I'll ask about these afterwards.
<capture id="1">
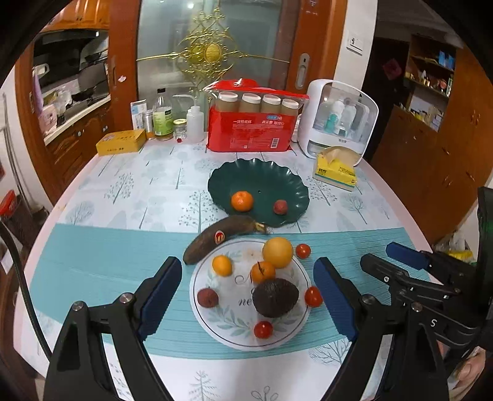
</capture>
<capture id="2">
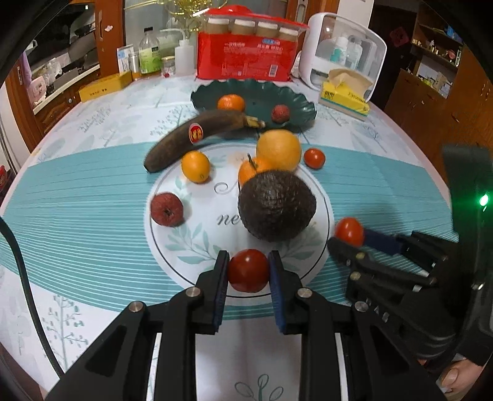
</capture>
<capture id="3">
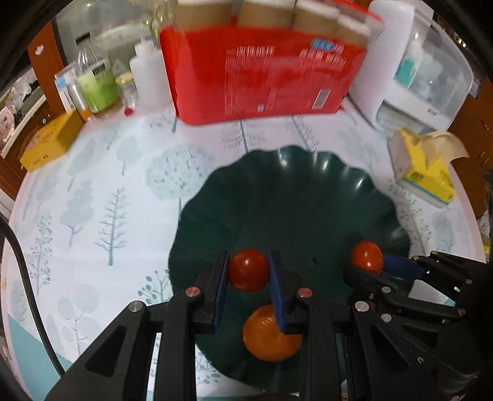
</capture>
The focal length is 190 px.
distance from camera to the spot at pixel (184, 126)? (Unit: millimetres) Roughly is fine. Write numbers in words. two hundred fifty-one millimetres
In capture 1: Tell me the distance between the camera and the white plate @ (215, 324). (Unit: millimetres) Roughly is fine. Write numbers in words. two hundred forty millimetres
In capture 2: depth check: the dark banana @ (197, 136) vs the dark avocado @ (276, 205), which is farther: the dark banana
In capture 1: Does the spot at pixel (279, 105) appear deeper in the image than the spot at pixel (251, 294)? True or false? true
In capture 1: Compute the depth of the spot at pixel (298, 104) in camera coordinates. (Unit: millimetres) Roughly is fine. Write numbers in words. five hundred twenty-two millimetres
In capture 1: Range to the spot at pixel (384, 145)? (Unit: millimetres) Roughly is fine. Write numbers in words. one thousand seven hundred fifty-two millimetres
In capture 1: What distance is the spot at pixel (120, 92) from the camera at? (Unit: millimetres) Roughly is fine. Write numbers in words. five hundred twenty-nine millimetres
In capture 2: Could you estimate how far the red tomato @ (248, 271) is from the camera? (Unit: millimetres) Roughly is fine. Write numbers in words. one hundred eight millimetres
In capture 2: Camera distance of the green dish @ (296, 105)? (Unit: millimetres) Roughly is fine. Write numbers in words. three hundred forty-five millimetres
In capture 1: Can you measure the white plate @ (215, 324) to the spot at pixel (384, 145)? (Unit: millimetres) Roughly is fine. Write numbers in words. two thousand four hundred eighty-five millimetres
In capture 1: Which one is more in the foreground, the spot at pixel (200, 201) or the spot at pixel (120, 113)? the spot at pixel (200, 201)
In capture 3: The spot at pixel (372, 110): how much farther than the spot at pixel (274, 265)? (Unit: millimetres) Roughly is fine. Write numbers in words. one hundred fifty-one millimetres
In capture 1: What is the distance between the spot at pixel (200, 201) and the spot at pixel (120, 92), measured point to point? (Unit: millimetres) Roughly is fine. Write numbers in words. six hundred fourteen millimetres
